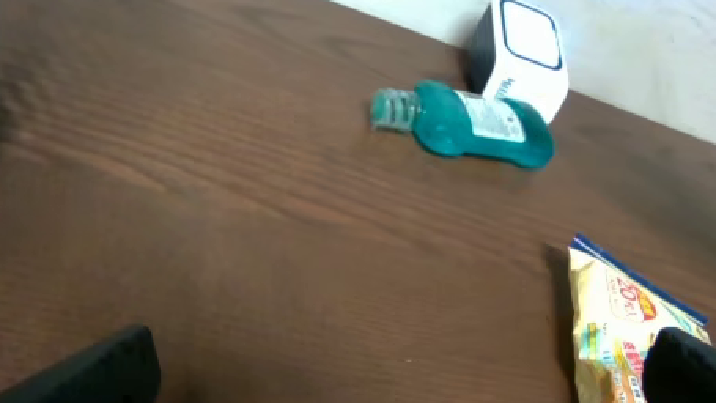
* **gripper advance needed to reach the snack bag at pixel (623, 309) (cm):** 18.1
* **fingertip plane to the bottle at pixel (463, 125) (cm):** 32.7
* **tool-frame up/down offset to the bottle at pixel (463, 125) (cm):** down 7.5
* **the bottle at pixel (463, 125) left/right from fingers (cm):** right 5.4
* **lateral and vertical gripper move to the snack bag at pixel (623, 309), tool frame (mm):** right 143 and down 144
